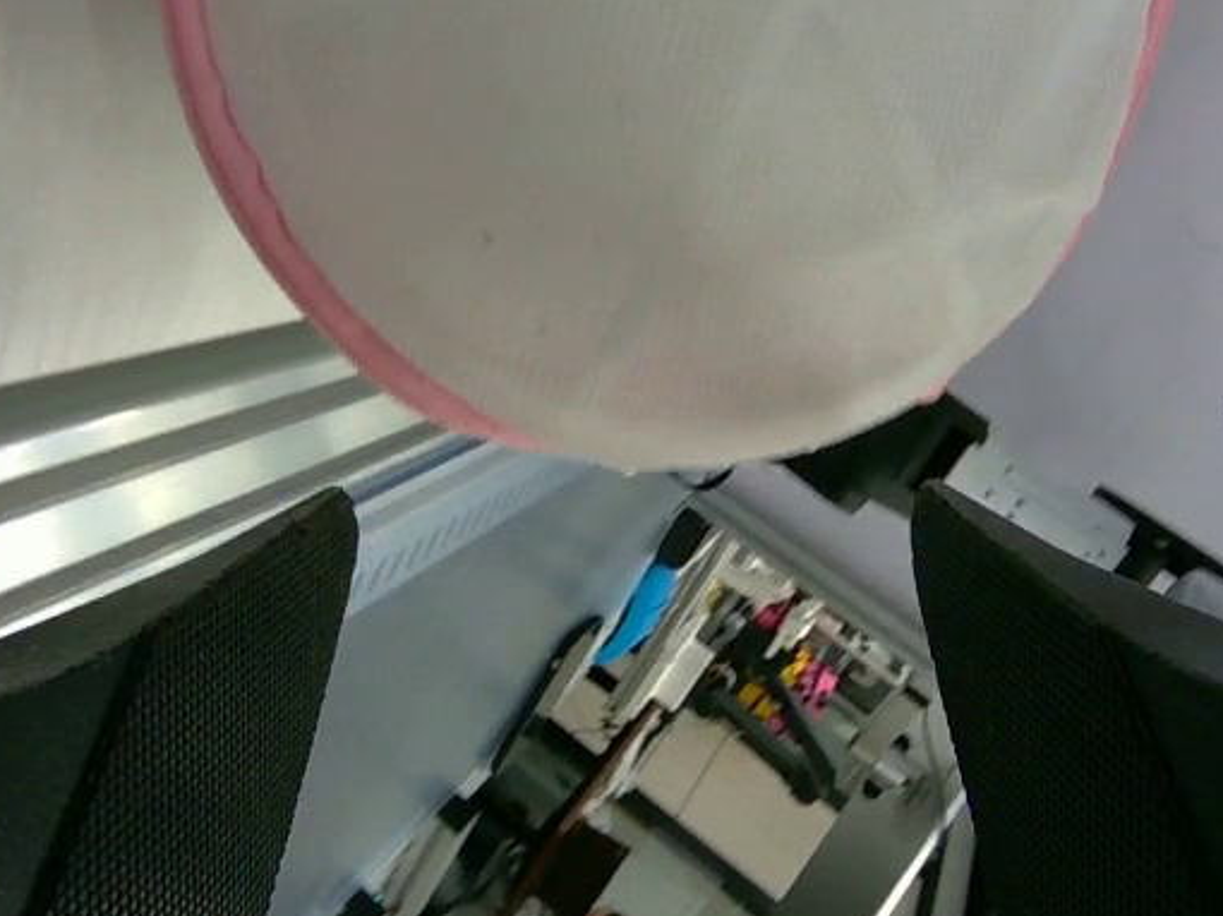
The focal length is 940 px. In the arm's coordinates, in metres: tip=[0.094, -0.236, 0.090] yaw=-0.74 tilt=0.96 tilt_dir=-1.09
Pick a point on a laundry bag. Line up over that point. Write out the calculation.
Laundry bag: pixel (660, 130)
Spot straight below the gripper: (243, 224)
Error right in the image ≈ 0.034 m
Error up in the image ≈ 0.042 m
Image right, in the arm's axes = (cos(yaw), sin(yaw)) = (cos(-0.74), sin(-0.74)) = (0.738, -0.674)
Image up, in the arm's axes = (-sin(yaw), cos(yaw)) = (0.674, 0.738)
Move = error right × image right + error up × image up = 0.034 × (0.738, -0.674) + 0.042 × (0.674, 0.738) = (0.053, 0.008) m
New position = tip + move = (0.094, -0.236) + (0.053, 0.008) = (0.147, -0.228) m
Distance to move = √(0.053² + 0.008²) = 0.054 m
Lined up before the move (within 0.02 m)? 0.054 ≥ 0.02, so no
